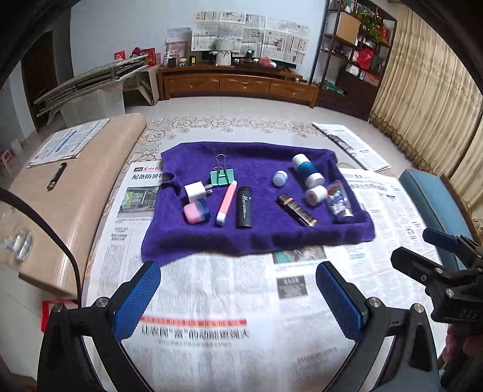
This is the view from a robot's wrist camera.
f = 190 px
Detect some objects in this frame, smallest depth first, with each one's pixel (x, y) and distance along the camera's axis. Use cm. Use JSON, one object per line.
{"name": "newspaper", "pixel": [212, 322], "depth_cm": 19.1}
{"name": "white bottle cap", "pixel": [221, 217], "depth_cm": 26.5}
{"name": "black cylindrical tube", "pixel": [244, 213], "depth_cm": 27.8}
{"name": "white bottle cap", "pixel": [314, 196], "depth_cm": 30.0}
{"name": "white bottle cap", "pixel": [316, 179], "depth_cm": 31.3}
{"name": "green binder clip", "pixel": [220, 176], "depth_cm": 31.7}
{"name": "white bottle cap", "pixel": [279, 178], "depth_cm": 32.3}
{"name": "white blue bottle", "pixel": [304, 169], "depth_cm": 33.3}
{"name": "white bottle cap", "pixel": [297, 160], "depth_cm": 34.7}
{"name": "purple towel", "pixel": [265, 168], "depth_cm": 36.6}
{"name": "newspaper", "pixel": [368, 159], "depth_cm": 47.5}

